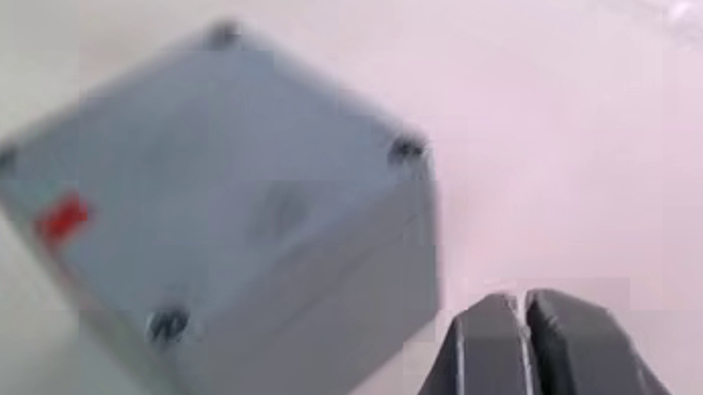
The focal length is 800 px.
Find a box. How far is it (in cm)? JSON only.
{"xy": [227, 211], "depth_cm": 16.5}
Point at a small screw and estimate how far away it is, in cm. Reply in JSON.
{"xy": [169, 323], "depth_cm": 14.6}
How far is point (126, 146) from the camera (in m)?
0.180
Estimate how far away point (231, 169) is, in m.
0.173
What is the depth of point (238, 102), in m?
0.188
